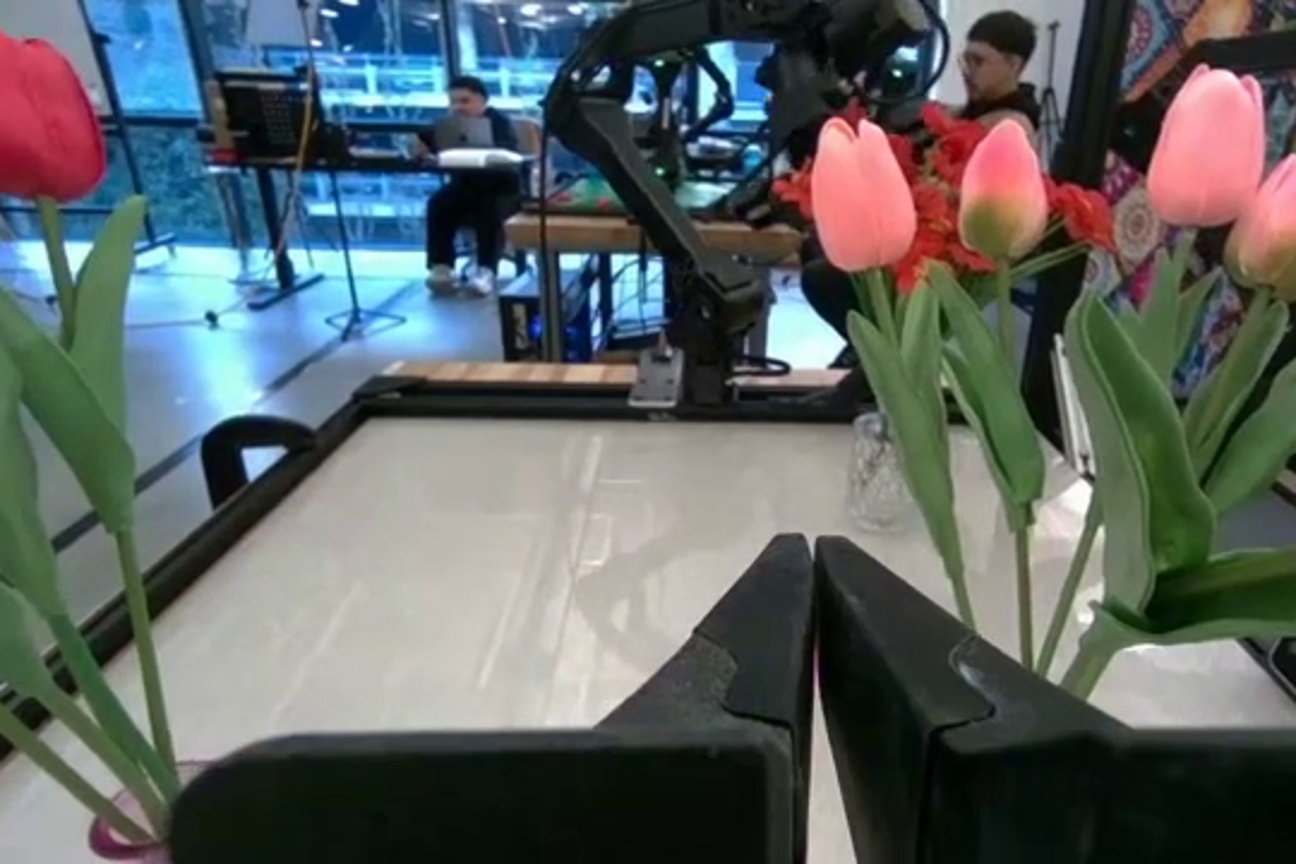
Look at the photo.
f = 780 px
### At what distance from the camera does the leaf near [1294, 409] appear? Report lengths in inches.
Roughly 10.0 inches.

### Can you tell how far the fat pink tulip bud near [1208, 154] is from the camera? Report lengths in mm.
Looks like 239 millimeters.

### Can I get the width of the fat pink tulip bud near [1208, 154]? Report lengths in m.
roughly 0.032 meters

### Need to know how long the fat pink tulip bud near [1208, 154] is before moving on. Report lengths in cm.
Around 4.6 centimeters, longest side.

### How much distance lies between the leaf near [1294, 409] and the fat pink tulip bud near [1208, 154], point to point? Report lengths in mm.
Approximately 88 millimeters.

